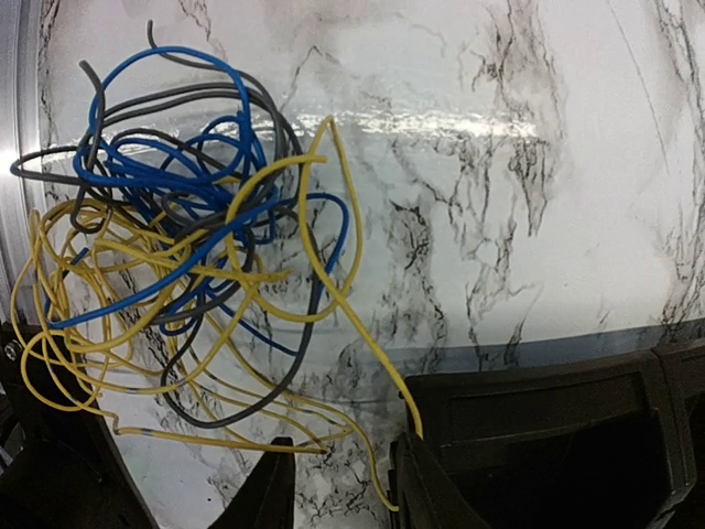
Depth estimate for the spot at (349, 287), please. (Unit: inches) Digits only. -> 5.6
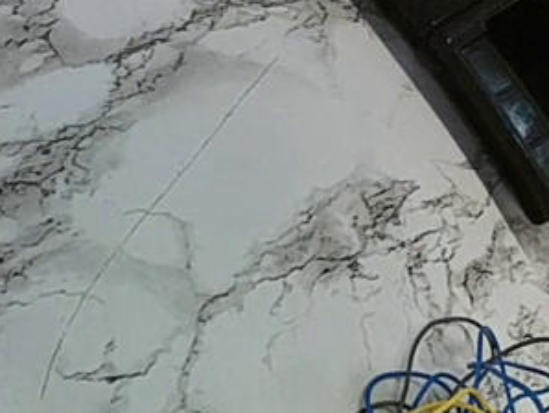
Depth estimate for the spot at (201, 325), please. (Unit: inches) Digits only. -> 7.7
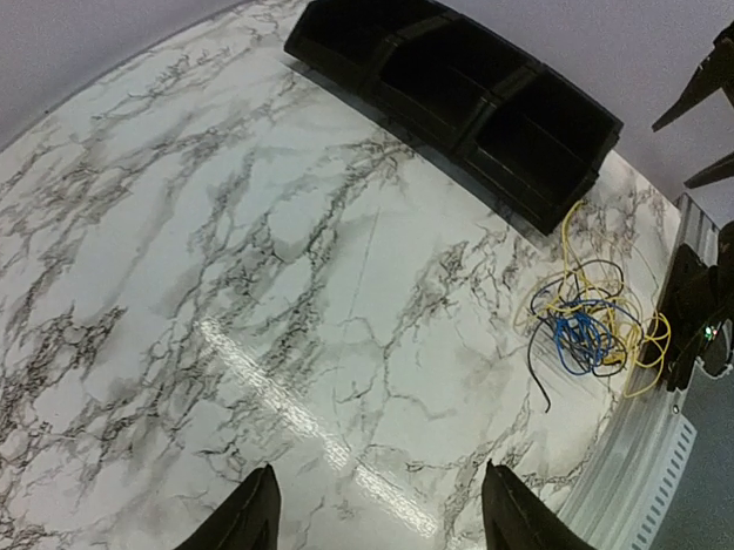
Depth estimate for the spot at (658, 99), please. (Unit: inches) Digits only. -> 16.0
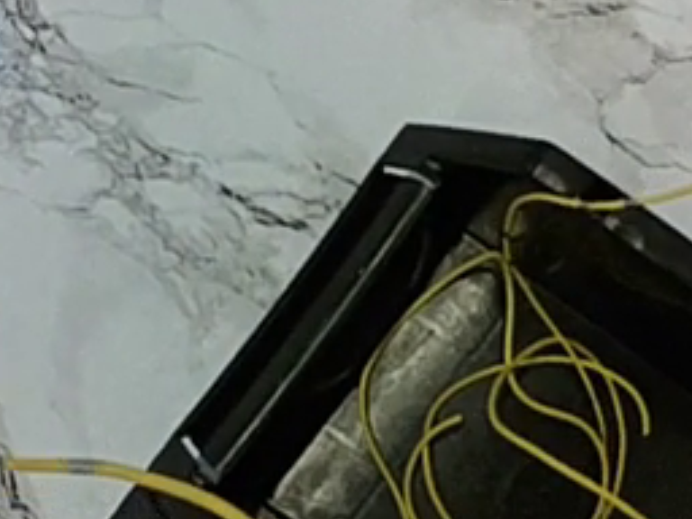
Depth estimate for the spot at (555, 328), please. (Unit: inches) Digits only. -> 10.3
